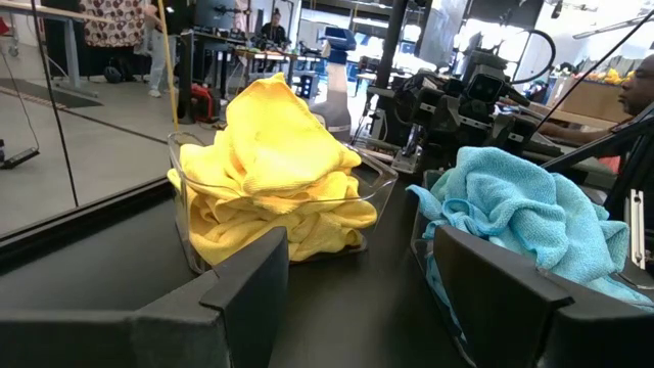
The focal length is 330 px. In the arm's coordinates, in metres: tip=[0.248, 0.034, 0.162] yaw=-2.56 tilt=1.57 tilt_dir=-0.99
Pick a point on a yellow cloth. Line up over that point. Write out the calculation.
Yellow cloth: pixel (271, 180)
Going straight down, the gripper lands: below the image
Error right in the image ≈ -0.054 m
Error up in the image ≈ 0.183 m
Image right, in the arm's axes = (cos(yaw), sin(yaw)) = (cos(-2.56), sin(-2.56)) = (-0.836, -0.549)
Image up, in the arm's axes = (-sin(yaw), cos(yaw)) = (0.549, -0.836)
Move = error right * image right + error up * image up = -0.054 * (-0.836, -0.549) + 0.183 * (0.549, -0.836) = (0.146, -0.123) m
Goal = tip + move = (0.248, 0.034) + (0.146, -0.123) = (0.394, -0.089) m
Length of the move = sqrt(0.146^2 + (-0.123)^2) = 0.191 m
Lined up already (within 0.02 m)? 0.191 >= 0.02, so no
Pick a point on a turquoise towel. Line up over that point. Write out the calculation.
Turquoise towel: pixel (516, 204)
Going straight down, the gripper lands: below the image
Error right in the image ≈ 0.157 m
Error up in the image ≈ 0.165 m
Image right, in the arm's axes = (cos(yaw), sin(yaw)) = (cos(-2.56), sin(-2.56)) = (-0.836, -0.549)
Image up, in the arm's axes = (-sin(yaw), cos(yaw)) = (0.549, -0.836)
Move = error right * image right + error up * image up = 0.157 * (-0.836, -0.549) + 0.165 * (0.549, -0.836) = (-0.041, -0.224) m
Goal = tip + move = (0.248, 0.034) + (-0.041, -0.224) = (0.207, -0.190) m
Length of the move = sqrt((-0.041)^2 + (-0.224)^2) = 0.228 m
Lined up already (within 0.02 m)? 0.228 >= 0.02, so no
